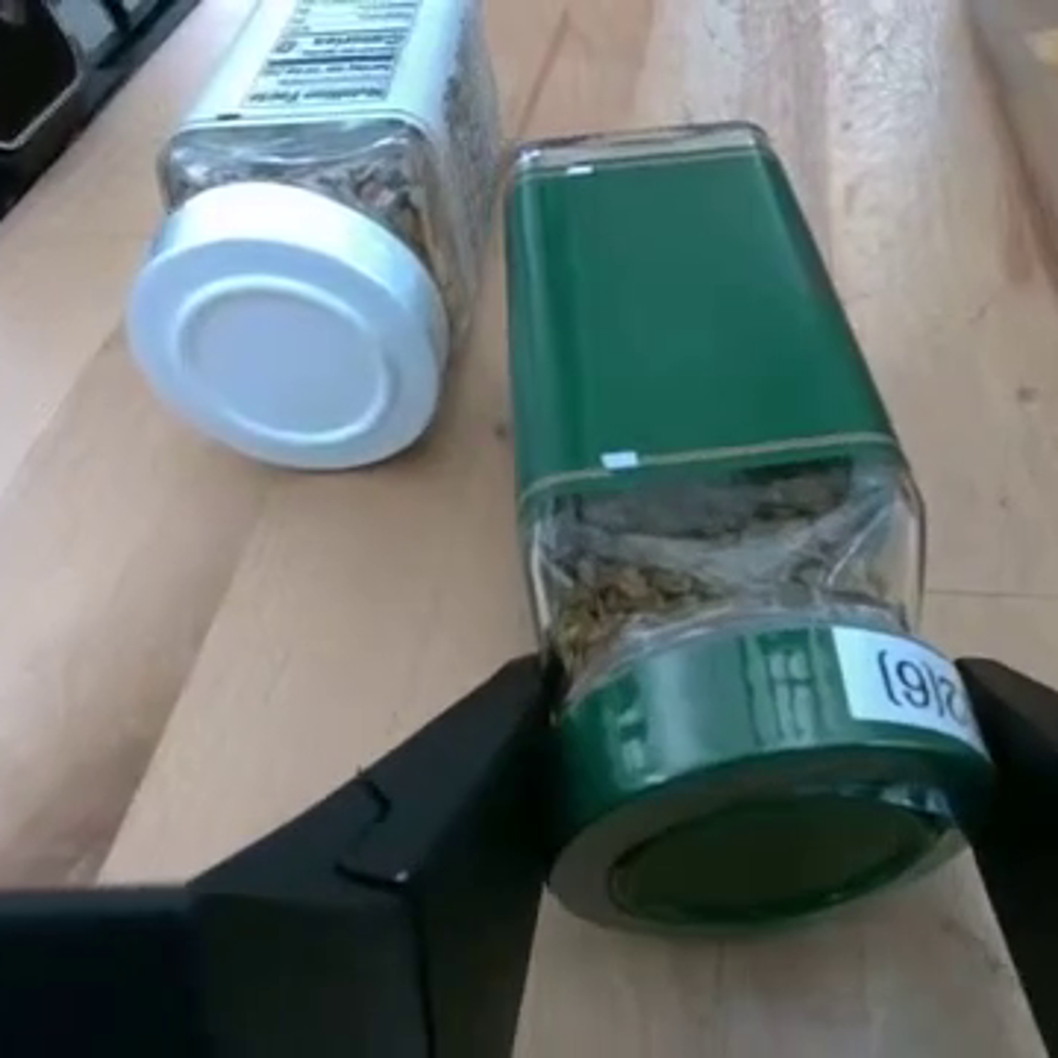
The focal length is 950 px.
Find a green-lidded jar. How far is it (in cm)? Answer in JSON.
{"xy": [777, 774], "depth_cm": 7.8}
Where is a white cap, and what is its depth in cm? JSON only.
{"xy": [286, 318], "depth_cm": 13.6}
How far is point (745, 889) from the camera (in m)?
0.096
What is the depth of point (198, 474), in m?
0.161
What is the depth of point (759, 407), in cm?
10.1
